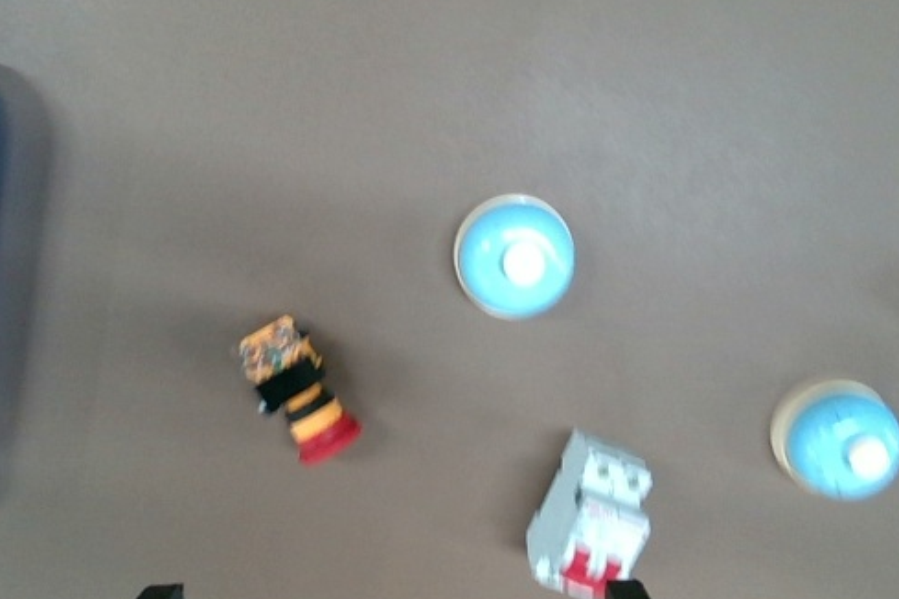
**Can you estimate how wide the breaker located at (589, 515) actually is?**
about 6.2 cm

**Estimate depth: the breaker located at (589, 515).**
about 35.5 cm

